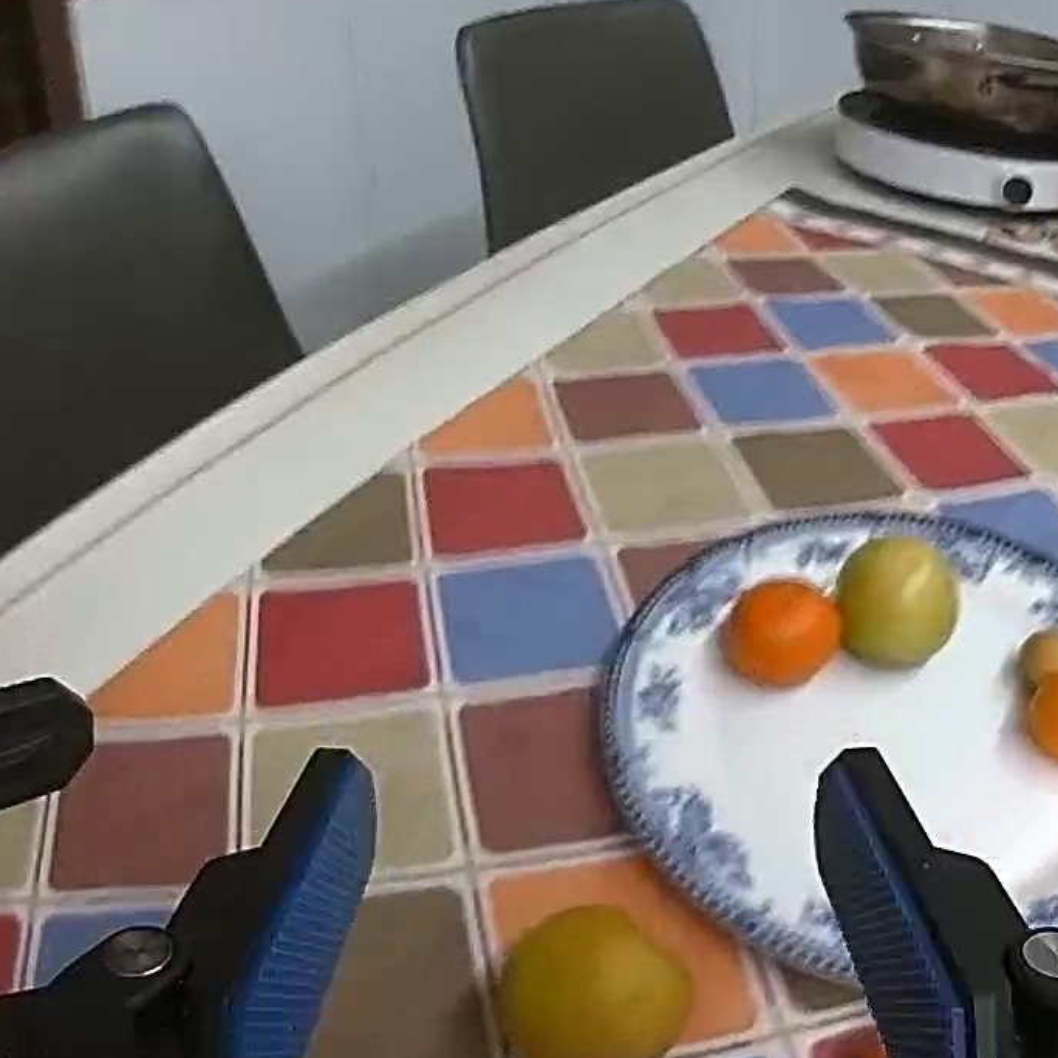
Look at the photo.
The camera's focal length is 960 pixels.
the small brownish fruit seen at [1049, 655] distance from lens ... 0.32 m
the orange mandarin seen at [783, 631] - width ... 0.04 m
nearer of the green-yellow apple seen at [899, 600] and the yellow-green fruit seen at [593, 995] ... the yellow-green fruit
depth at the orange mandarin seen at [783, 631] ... 0.33 m
